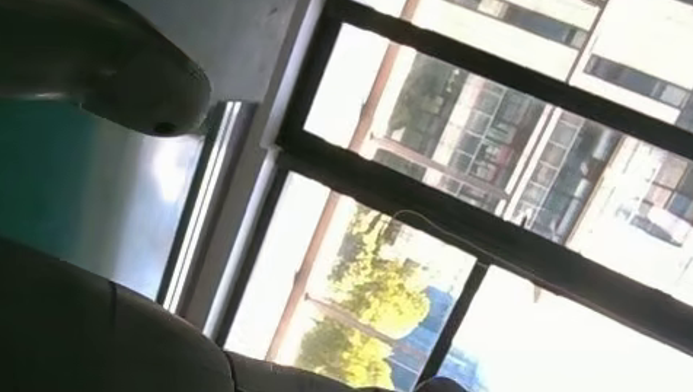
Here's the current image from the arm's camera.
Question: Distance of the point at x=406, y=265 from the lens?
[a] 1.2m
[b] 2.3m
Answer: [b]

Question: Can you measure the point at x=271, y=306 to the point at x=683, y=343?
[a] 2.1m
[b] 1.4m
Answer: [b]

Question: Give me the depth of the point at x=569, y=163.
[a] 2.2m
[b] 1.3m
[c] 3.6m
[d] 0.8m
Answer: [a]

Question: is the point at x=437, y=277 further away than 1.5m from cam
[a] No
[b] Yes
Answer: [b]

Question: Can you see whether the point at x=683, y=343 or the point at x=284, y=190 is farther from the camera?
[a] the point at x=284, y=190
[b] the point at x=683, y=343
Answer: [a]

